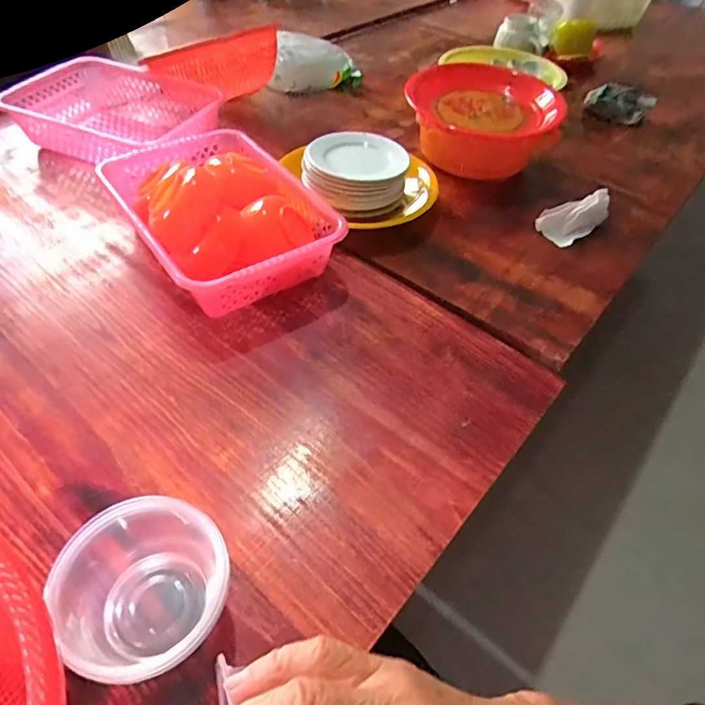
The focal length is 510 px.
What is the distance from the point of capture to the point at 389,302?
643 mm

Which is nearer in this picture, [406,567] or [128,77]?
[406,567]

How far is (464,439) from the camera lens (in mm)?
519

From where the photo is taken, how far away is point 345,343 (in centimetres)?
59.4

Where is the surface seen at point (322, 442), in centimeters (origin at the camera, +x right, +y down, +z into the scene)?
(-2.9, 8.8, 50.8)

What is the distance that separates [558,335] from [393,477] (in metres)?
0.268

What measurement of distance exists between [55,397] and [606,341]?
152.3cm

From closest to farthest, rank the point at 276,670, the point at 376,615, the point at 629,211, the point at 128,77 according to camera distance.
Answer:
the point at 276,670 < the point at 376,615 < the point at 629,211 < the point at 128,77

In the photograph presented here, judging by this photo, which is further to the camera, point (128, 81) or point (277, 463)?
point (128, 81)

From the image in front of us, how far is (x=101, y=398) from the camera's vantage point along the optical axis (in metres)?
0.527

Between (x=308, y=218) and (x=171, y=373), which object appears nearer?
(x=171, y=373)

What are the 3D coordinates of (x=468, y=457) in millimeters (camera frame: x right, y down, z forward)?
(114, 103, 505)

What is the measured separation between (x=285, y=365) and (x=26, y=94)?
27.54 inches

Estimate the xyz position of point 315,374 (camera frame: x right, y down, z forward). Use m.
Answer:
(-0.040, 0.025, 0.562)

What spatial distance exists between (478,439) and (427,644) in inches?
19.26

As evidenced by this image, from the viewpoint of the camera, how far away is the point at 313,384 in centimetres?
55.3

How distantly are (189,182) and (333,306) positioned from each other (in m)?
0.218

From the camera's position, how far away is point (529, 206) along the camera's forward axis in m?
0.778

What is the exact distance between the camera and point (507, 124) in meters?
0.865

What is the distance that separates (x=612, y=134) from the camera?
0.935 metres

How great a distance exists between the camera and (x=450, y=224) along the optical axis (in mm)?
758

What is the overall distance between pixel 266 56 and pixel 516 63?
19.52 inches

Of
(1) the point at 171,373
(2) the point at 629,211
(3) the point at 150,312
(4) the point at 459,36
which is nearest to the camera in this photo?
(1) the point at 171,373
